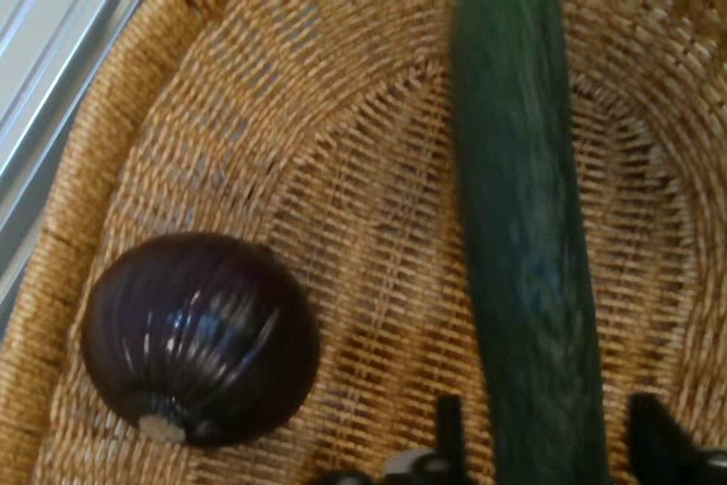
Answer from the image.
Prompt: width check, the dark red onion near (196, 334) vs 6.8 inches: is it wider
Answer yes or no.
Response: No

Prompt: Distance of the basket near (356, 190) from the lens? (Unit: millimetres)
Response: Around 316 millimetres.

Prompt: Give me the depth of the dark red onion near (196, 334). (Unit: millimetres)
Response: Close to 244 millimetres.

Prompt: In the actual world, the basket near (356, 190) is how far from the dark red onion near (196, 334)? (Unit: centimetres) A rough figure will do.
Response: ~10 centimetres

